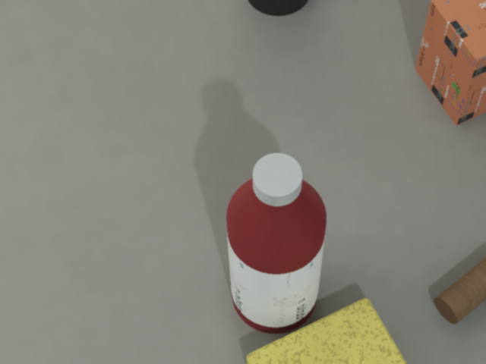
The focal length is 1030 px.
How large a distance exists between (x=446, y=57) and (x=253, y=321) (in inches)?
10.27

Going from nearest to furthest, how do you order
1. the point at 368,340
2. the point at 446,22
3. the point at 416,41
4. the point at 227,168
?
the point at 368,340, the point at 446,22, the point at 227,168, the point at 416,41

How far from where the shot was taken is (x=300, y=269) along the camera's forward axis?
682 millimetres

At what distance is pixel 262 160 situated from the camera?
0.63m

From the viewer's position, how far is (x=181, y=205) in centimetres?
83.3

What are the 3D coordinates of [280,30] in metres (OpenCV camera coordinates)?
(0.033, -0.134, 0.913)

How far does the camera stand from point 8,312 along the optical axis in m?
0.79

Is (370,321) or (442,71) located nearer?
(370,321)

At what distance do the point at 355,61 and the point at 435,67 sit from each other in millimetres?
77

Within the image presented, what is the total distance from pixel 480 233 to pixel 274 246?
233mm

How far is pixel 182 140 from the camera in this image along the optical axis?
2.827ft

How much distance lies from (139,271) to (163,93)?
165 mm

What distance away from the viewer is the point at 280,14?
3.014ft

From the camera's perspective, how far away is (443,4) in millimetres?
804

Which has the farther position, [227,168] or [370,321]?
[227,168]

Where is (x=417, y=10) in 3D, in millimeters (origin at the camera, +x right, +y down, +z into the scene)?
(155, -153, 921)

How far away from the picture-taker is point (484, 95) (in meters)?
0.84

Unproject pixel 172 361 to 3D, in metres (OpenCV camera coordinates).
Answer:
(-0.052, 0.134, 0.772)

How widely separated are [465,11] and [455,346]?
257mm

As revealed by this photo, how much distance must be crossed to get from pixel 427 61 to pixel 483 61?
0.260 feet

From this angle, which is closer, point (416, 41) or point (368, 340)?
point (368, 340)

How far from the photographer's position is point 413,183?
83.9cm

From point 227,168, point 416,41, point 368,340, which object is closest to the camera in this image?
point 368,340
